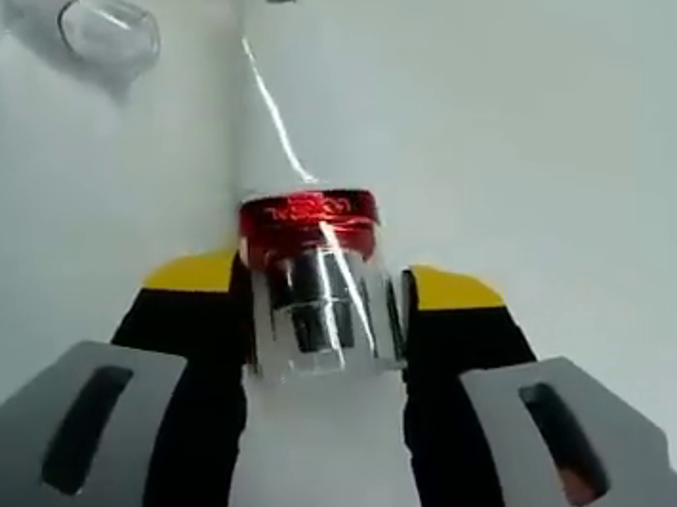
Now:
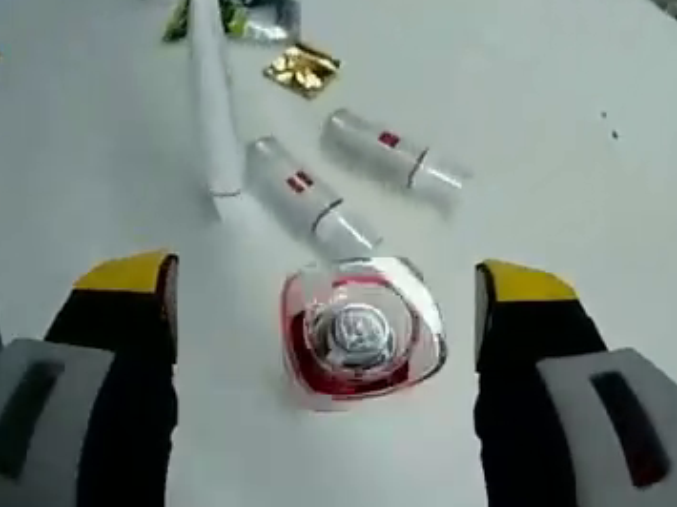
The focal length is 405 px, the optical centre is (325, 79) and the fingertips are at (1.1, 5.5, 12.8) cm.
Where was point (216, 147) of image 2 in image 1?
out of view
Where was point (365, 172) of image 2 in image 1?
out of view
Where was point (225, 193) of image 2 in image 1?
out of view
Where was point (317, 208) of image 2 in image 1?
[63, 4]
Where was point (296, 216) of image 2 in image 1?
[52, 32]
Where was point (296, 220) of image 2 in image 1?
[54, 39]
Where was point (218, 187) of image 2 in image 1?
out of view
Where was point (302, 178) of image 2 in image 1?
out of view
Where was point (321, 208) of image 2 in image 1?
[67, 2]
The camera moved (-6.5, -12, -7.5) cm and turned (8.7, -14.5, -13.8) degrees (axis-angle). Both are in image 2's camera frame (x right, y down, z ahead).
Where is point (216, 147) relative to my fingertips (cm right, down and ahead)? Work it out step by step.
In image 1: out of view, so can't triangulate
Depth ≈ 23.1 cm
Right of the camera ≈ -6.4 cm
Down from the camera ≈ 4.1 cm
From the fingertips = (right, down, depth) - fingertips = (-6.4, 4.1, 23.1) - (1.1, 5.5, 12.8) = (-7.5, -1.4, 10.3) cm
Between the fingers? no
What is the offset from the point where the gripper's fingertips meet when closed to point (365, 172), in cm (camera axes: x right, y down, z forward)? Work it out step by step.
In image 1: out of view, so can't triangulate
Depth ≈ 32.6 cm
Right of the camera ≈ 3.3 cm
Down from the camera ≈ 7.7 cm
From the fingertips = (right, down, depth) - fingertips = (3.3, 7.7, 32.6) - (1.1, 5.5, 12.8) = (2.2, 2.2, 19.8) cm
Between the fingers? no
